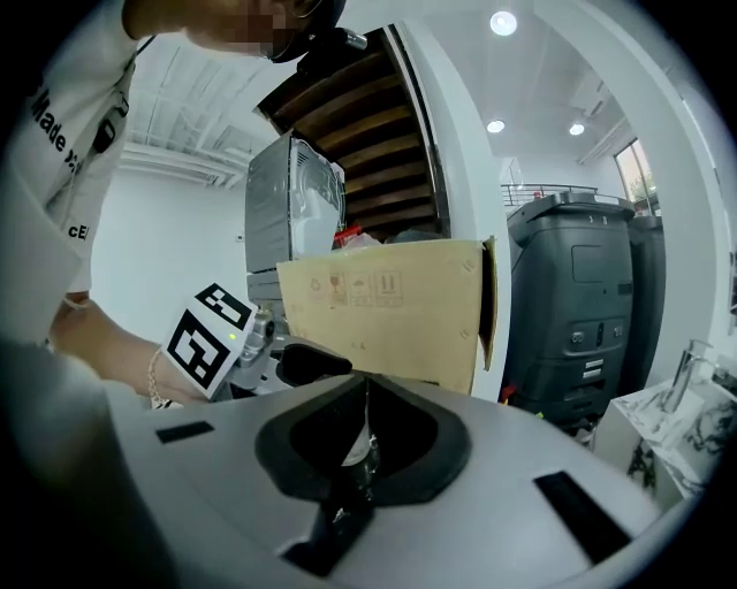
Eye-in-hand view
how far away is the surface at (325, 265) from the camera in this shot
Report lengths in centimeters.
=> Approximately 37.8 cm.
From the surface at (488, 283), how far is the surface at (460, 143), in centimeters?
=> About 47.5 cm.
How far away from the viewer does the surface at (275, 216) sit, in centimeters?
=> Looks like 84.7 cm.
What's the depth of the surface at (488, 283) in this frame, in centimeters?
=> It's 28.5 cm away.
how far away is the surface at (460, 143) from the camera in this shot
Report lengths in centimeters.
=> 41.2 cm from the camera.
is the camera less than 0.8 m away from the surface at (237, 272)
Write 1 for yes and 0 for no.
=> 0
